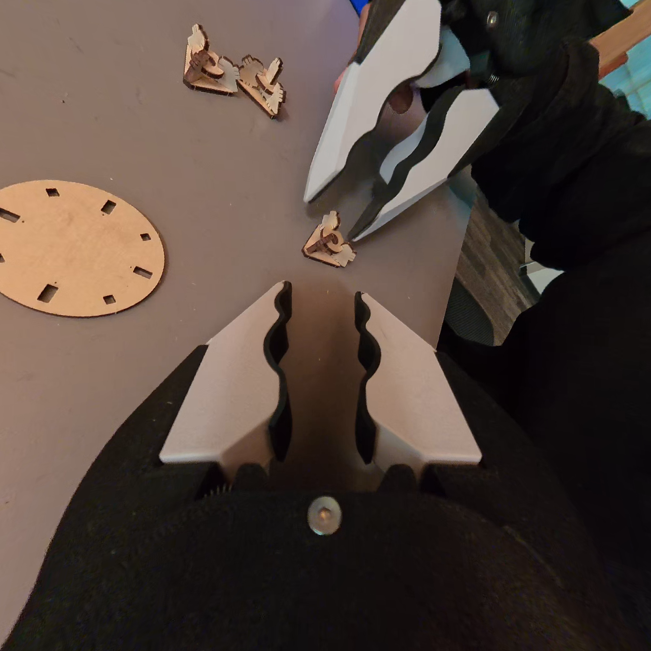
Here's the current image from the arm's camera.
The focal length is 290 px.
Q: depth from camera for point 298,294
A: Estimated at 6.5 inches.
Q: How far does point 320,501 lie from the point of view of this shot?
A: Its depth is about 2.1 inches.
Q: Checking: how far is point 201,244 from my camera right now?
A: The depth is 5.4 inches.
